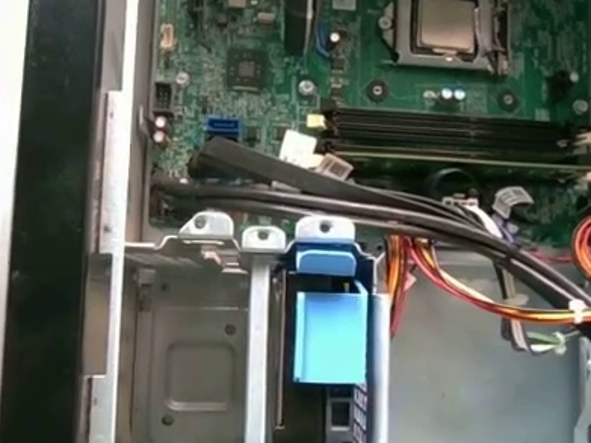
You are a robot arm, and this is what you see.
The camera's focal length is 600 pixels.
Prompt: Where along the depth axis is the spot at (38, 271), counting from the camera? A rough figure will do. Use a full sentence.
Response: The spot at (38, 271) sits 0.15 m from the camera.

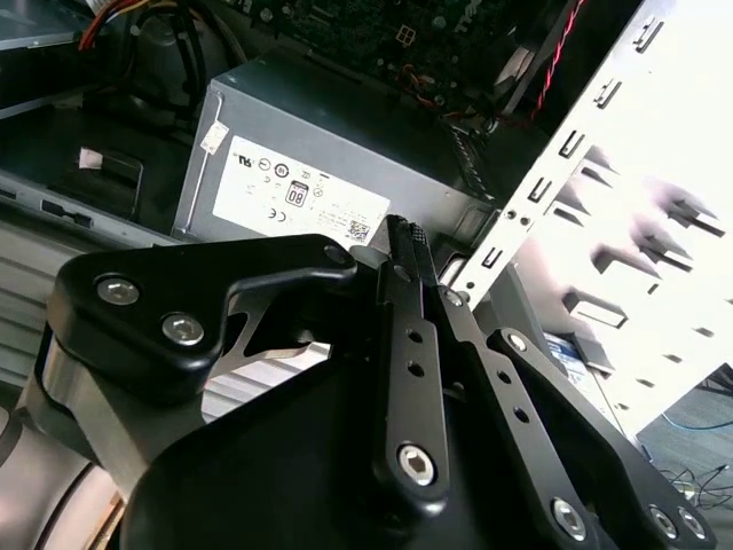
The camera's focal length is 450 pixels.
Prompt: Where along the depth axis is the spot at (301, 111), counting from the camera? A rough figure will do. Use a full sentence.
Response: The spot at (301, 111) sits 0.20 m from the camera.

